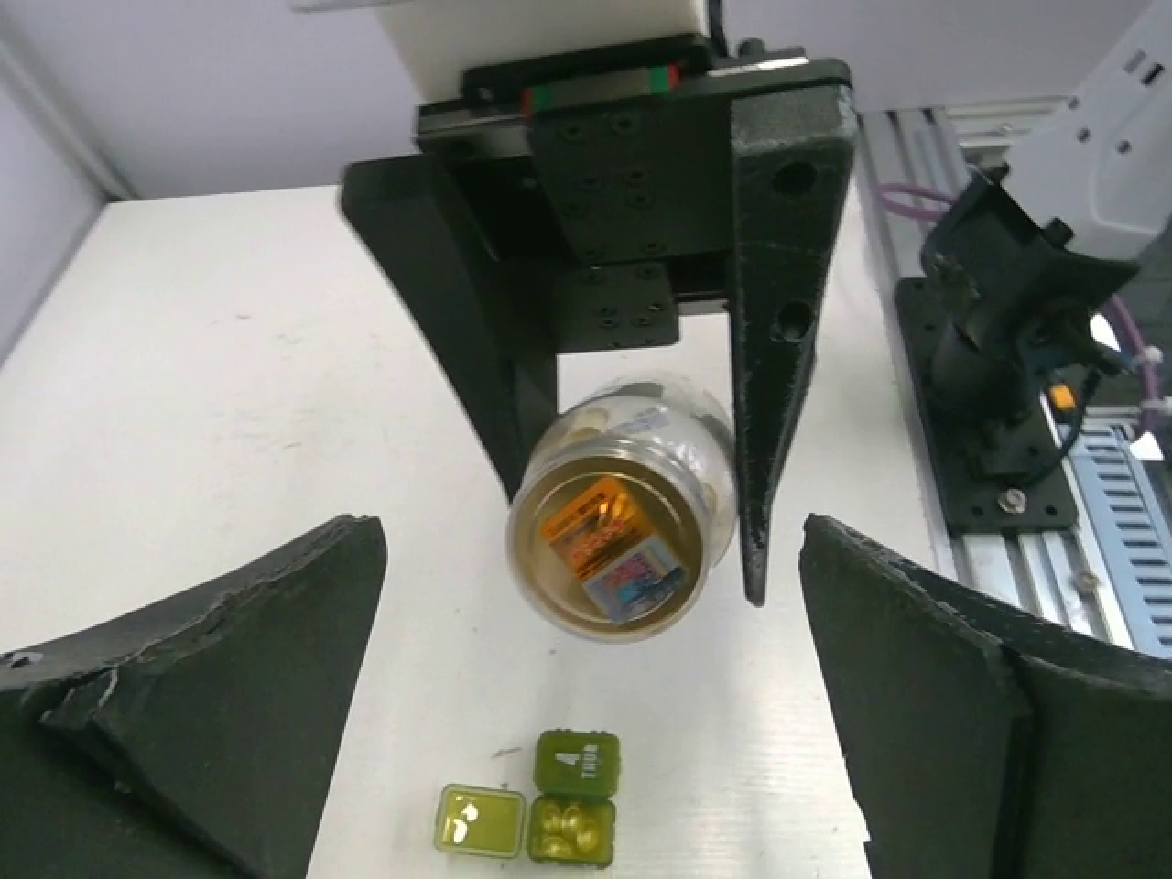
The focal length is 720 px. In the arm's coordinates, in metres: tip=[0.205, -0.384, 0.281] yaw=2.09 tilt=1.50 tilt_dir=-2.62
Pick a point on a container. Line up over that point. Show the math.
Container: pixel (625, 504)
Where the gripper would land: (587, 533)
Error right in the image ≈ 0.010 m
Error up in the image ≈ -0.003 m
Image right, in the arm's axes = (cos(yaw), sin(yaw)) = (cos(2.09), sin(2.09)) = (-0.496, 0.868)
Image up, in the arm's axes = (-sin(yaw), cos(yaw)) = (-0.868, -0.496)
Move = error right × image right + error up × image up = 0.010 × (-0.496, 0.868) + (-0.003) × (-0.868, -0.496) = (-0.002, 0.010) m
New position = tip + move = (0.205, -0.384) + (-0.002, 0.010) = (0.203, -0.374) m
Length of the move = √((-0.002)² + 0.010²) = 0.010 m
Lined up before moving (within 0.02 m)? 0.010 < 0.02, so yes
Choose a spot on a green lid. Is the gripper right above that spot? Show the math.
Green lid: pixel (575, 764)
Where the gripper would land: (587, 533)
Error right in the image ≈ -0.040 m
Error up in the image ≈ 0.003 m
Image right, in the arm's axes = (cos(yaw), sin(yaw)) = (cos(2.09), sin(2.09)) = (-0.496, 0.868)
Image up, in the arm's axes = (-sin(yaw), cos(yaw)) = (-0.868, -0.496)
Move = error right × image right + error up × image up = -0.040 × (-0.496, 0.868) + 0.003 × (-0.868, -0.496) = (0.017, -0.036) m
New position = tip + move = (0.205, -0.384) + (0.017, -0.036) = (0.222, -0.420) m
Length of the move = √(0.017² + (-0.036)²) = 0.040 m
Lined up (within 0.02 m)? 0.040 ≥ 0.02, so no
